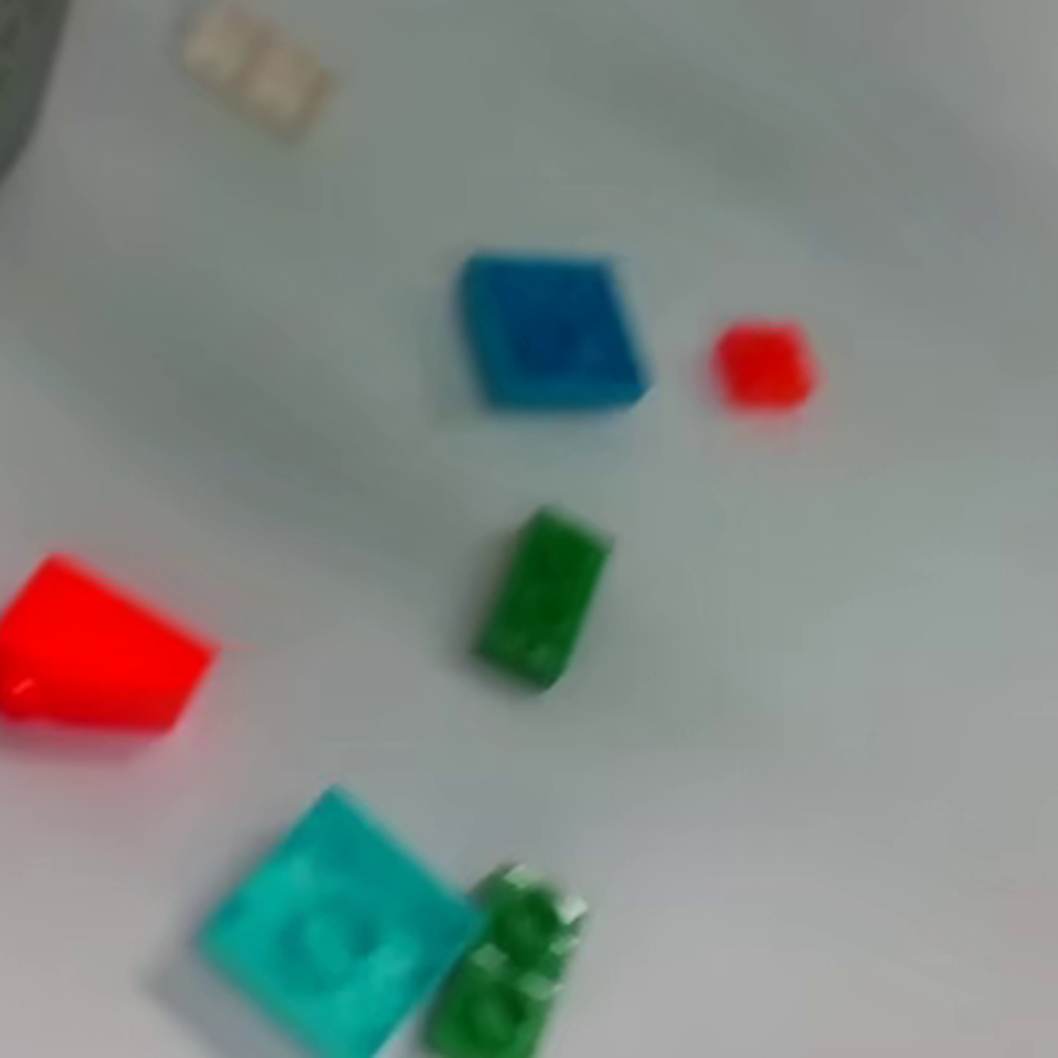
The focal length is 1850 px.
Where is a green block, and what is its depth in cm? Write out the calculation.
Location: (542, 606)
Endpoints: (505, 584), (585, 615)
Apparent size = √((585 − 505)² + (615 − 584)²) = 86 px
Actual size ≈ 1.5 cm
Depth = focal length × actual size ÷ apparent size = 1850 × 1.5 ÷ 86 = 32.3 cm
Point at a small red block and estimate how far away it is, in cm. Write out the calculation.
Location: (74, 658)
Endpoints: (3, 618), (175, 722)
Apparent size = √((175 − 3)² + (722 − 618)²) = 201 px
Actual size ≈ 3.2 cm
Depth = focal length × actual size ÷ apparent size = 1850 × 3.2 ÷ 201 = 29.5 cm
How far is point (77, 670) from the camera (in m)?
0.288
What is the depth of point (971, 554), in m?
0.381
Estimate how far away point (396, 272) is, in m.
0.375
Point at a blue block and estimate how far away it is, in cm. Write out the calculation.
Location: (338, 937)
Endpoints: (262, 860), (417, 1001)
Apparent size = √((417 − 262)² + (1001 − 860)²) = 210 px
Actual size ≈ 3.1 cm
Depth = focal length × actual size ÷ apparent size = 1850 × 3.1 ÷ 210 = 27.3 cm
